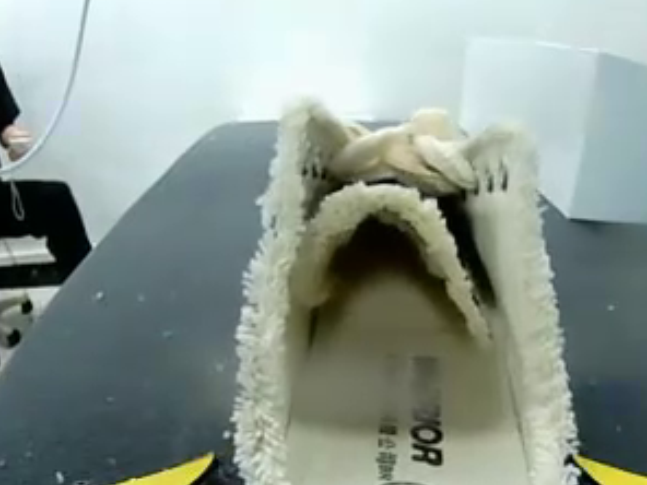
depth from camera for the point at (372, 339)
roughly 14.4 centimetres
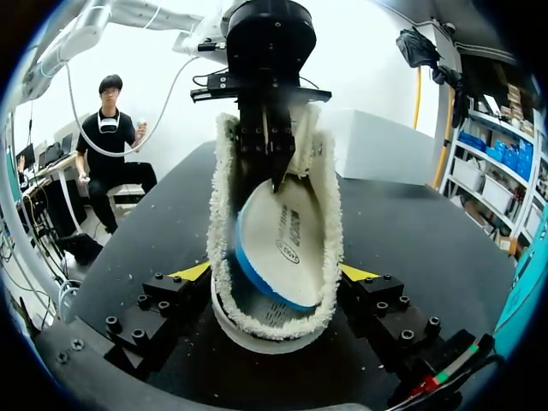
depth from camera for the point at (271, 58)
roughly 12.1 centimetres
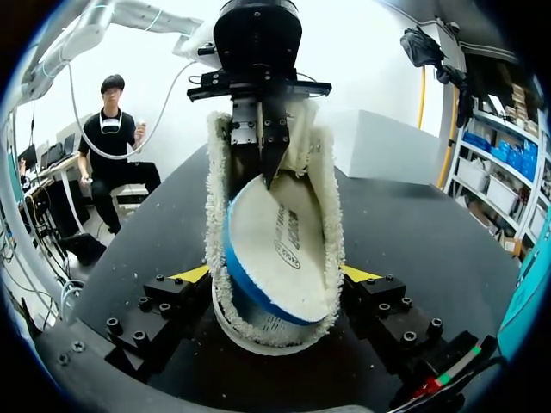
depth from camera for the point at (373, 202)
roughly 25.7 centimetres
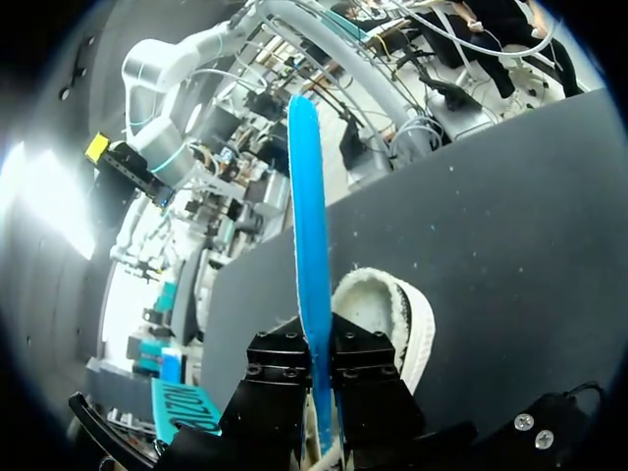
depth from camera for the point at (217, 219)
roughly 354.4 centimetres
